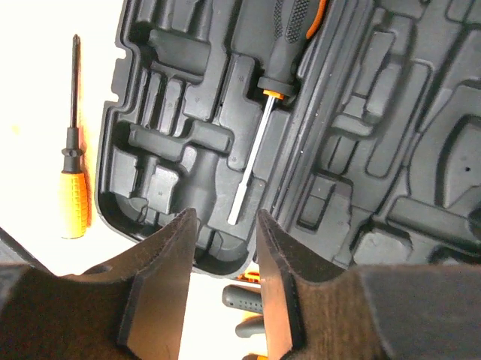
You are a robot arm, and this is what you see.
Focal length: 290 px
<question>Listing the small orange screwdriver located at 74,202 and the big screwdriver located at 296,18 by position from left to right, someone accidentally reversed the order. Which ended up last, the big screwdriver located at 296,18 or the small orange screwdriver located at 74,202?</question>
<answer>the small orange screwdriver</answer>
<question>If a sheet were pulled sideways across the picture so it covered the small orange screwdriver located at 74,202 before the big screwdriver located at 296,18, which side would it come from, right or left?</question>
<answer>left</answer>
<question>Suppose the big screwdriver located at 296,18 and the small orange screwdriver located at 74,202 were aligned directly in front of the lens, one behind the other. Which would be hidden, the big screwdriver located at 296,18 or the small orange screwdriver located at 74,202?</question>
<answer>the small orange screwdriver</answer>
<question>If a horizontal line sweeps up the photo from its bottom edge, which would it touch first, the small orange screwdriver located at 74,202 or the big screwdriver located at 296,18?</question>
<answer>the small orange screwdriver</answer>
